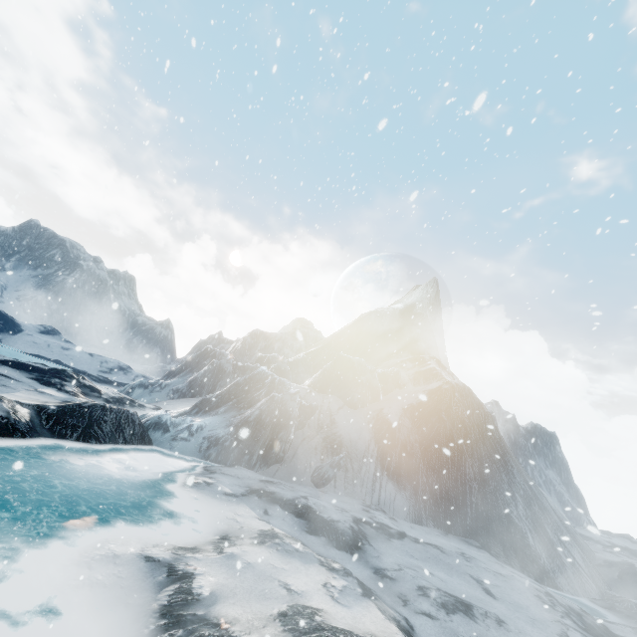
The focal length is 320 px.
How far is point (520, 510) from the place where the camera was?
1945 cm

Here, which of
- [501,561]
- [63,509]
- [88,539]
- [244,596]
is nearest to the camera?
[244,596]

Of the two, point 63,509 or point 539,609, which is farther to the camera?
point 539,609

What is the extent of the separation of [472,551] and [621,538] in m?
42.6

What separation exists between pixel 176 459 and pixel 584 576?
23.3 m

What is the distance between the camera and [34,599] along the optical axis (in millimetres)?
4469

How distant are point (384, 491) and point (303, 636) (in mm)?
15236

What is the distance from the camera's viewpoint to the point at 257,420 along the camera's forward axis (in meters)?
19.1

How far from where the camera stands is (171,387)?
1187 inches

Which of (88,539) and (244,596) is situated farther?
(88,539)

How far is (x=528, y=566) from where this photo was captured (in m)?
16.4

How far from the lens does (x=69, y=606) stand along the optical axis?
4.54 m

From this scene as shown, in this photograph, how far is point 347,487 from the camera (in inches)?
695

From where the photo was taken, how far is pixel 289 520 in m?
10.7

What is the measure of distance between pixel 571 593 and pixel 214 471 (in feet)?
61.5

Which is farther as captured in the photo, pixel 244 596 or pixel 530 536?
pixel 530 536

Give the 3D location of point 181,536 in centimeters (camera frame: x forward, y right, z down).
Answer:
(759, -326, 521)

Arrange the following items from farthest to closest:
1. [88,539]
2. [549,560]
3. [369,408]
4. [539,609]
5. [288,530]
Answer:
[369,408] > [549,560] > [539,609] > [288,530] > [88,539]

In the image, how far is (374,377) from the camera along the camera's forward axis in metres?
27.8

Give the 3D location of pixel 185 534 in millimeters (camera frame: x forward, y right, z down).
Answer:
(7781, -3246, 5289)

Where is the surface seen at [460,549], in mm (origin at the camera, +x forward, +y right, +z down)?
(15109, 6728, 10978)

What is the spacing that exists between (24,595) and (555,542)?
2545 cm

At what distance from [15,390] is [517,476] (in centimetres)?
2972
